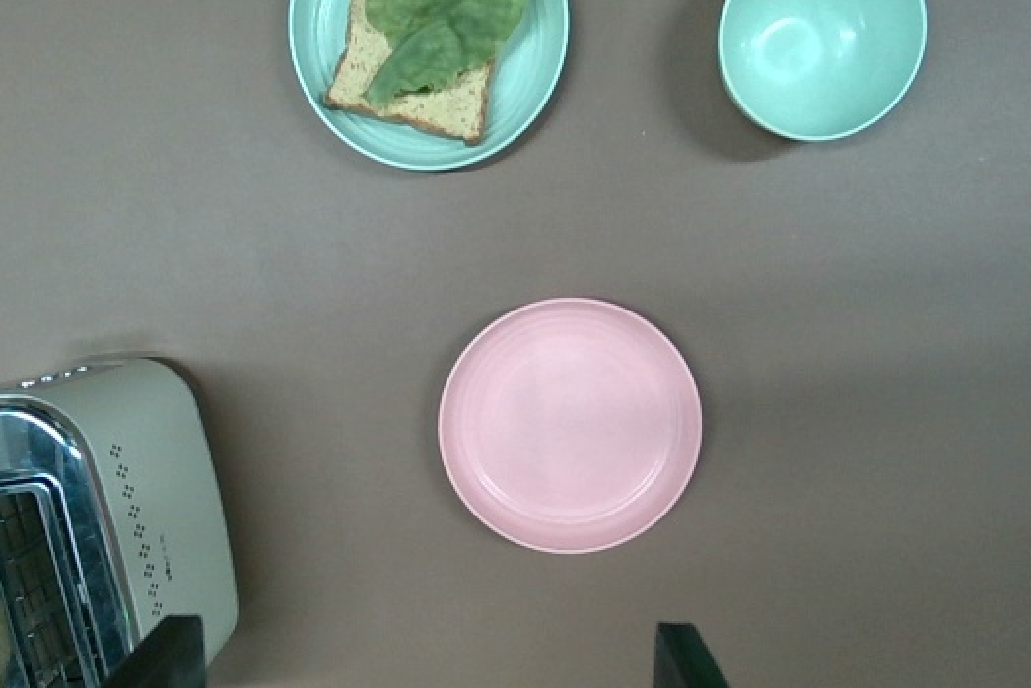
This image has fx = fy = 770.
[request] If this picture were projected onto a screen, which side would the toaster be on for the audience in front: right or left?
[reply] left
[request] Imagine arms parked at each side of the frame. Which arm, left or right, would need to stretch more to reach the toaster?
[reply] right
